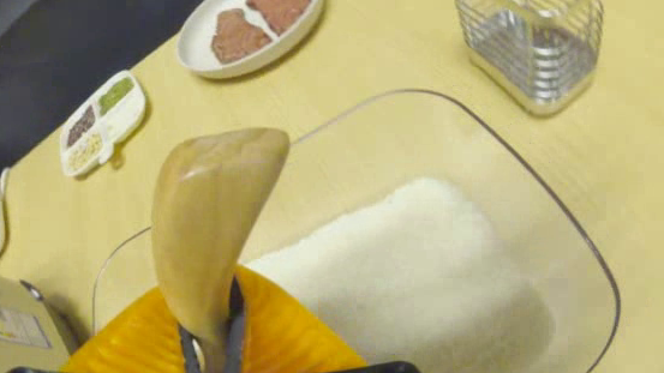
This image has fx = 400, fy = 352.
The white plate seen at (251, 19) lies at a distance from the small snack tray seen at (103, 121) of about 10.1 inches.
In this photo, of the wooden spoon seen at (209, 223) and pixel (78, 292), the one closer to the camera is the wooden spoon seen at (209, 223).
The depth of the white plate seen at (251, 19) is 16.9 inches.
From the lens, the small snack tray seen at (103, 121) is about 17.6 inches away.
